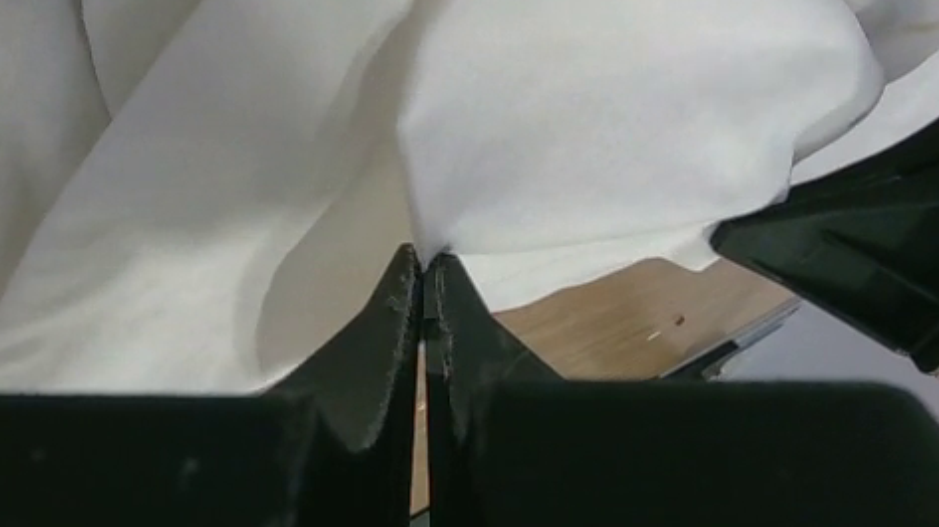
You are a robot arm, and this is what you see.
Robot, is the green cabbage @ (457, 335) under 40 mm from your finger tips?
No green cabbage in view

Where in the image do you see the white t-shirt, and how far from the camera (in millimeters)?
(601, 58), 174 mm

